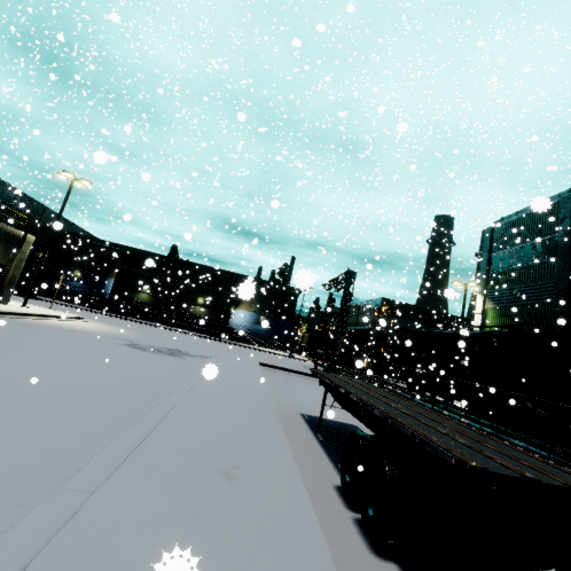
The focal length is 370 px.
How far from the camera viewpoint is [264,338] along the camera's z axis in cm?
6232

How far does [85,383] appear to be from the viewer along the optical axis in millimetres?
9939

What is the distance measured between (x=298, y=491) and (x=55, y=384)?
6794 mm

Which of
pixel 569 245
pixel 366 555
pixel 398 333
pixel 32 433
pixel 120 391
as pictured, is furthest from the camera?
pixel 398 333

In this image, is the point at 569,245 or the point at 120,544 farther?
the point at 569,245

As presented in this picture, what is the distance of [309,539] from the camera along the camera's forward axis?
4167 millimetres

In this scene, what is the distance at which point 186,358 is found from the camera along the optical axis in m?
20.9

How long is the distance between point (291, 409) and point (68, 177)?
2501 centimetres

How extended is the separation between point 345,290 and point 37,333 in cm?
2267

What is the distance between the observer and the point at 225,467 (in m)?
5.65

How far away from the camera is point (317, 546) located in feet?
13.3

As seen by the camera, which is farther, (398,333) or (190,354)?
(398,333)

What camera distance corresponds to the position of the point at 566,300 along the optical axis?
70.2ft

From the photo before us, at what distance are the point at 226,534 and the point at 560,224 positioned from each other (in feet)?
89.4

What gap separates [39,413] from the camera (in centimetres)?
694

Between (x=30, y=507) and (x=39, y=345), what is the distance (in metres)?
11.9

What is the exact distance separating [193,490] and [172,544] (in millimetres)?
1149

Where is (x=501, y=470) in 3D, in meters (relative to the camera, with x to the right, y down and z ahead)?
(2.44, 2.07, 4.25)

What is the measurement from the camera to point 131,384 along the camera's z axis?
11049mm

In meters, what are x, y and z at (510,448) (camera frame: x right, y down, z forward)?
(3.59, 2.58, 5.96)

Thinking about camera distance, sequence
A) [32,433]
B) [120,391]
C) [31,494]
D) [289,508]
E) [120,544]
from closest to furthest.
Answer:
1. [120,544]
2. [31,494]
3. [289,508]
4. [32,433]
5. [120,391]

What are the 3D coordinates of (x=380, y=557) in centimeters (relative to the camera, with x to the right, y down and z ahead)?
(126, 356, 512)

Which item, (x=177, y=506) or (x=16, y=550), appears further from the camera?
(x=177, y=506)
